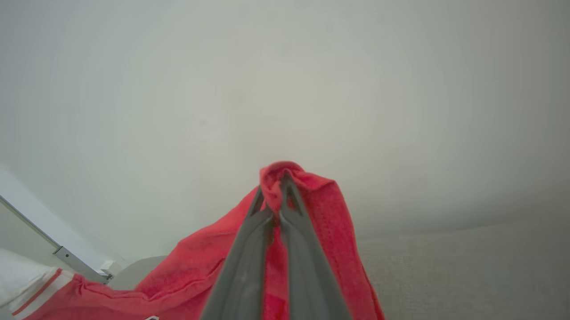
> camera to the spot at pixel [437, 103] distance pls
Maybe 31.7 cm.
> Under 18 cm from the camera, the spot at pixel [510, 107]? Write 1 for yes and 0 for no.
0
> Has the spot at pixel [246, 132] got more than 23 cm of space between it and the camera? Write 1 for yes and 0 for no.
1
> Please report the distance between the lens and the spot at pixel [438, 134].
It's about 34.0 cm away.
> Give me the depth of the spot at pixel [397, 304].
Maybe 22.9 cm.
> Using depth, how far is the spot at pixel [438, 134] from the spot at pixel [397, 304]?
Around 25.6 cm.
